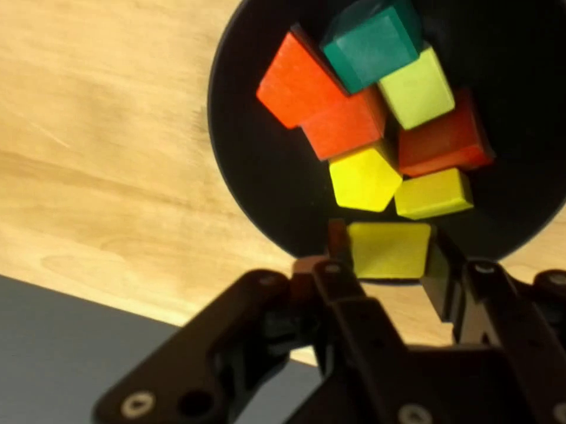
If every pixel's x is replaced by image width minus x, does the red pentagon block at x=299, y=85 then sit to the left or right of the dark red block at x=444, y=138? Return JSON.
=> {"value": "right"}
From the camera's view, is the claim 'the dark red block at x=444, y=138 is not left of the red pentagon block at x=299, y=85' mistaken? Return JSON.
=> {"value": "no"}
